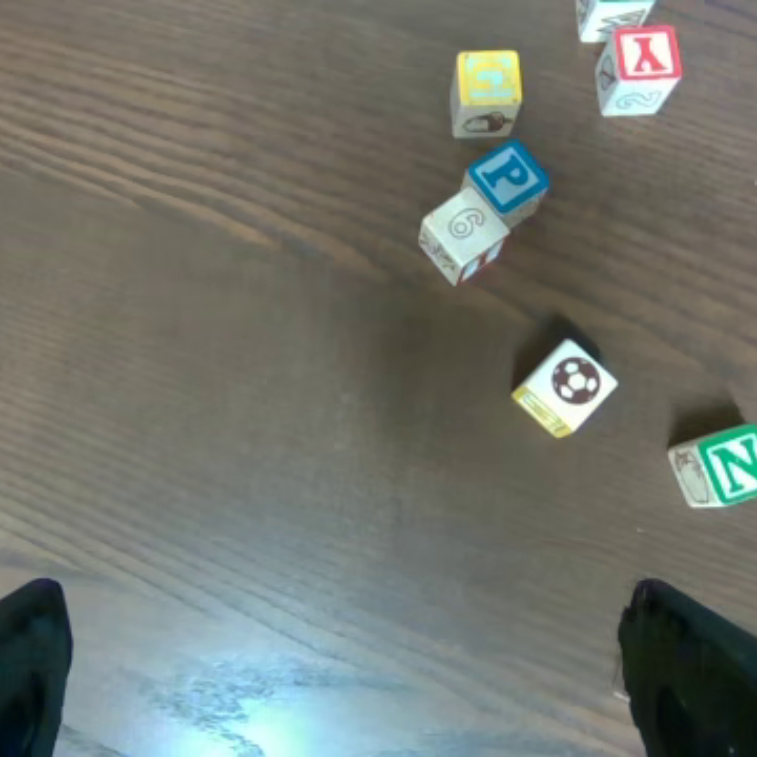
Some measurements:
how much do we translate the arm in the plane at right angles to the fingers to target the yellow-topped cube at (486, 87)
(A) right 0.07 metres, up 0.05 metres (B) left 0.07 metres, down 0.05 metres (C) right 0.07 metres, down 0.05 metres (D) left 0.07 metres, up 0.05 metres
A
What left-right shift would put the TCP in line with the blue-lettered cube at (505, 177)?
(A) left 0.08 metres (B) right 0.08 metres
B
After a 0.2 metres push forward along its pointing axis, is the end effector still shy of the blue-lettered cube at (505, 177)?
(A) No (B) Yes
B
